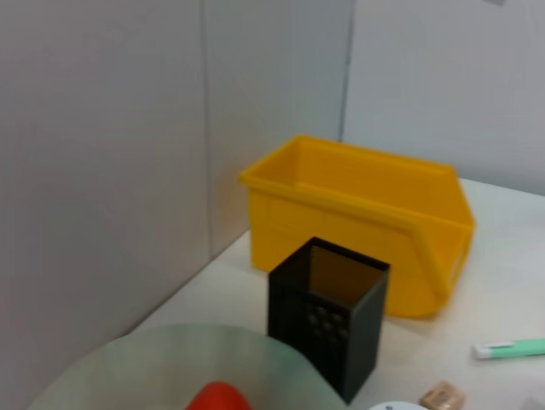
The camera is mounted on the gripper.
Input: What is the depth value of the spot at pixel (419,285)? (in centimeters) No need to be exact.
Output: Estimated at 51cm.
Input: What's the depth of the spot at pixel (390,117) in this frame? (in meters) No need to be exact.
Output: The depth is 0.88m.
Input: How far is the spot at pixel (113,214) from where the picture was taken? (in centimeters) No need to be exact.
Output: Roughly 45cm from the viewpoint.
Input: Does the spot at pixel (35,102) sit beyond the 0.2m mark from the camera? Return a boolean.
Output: True
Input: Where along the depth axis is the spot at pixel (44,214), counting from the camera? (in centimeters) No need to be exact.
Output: Maybe 39cm.
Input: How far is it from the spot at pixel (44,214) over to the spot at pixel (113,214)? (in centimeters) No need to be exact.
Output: I'd say 7cm.
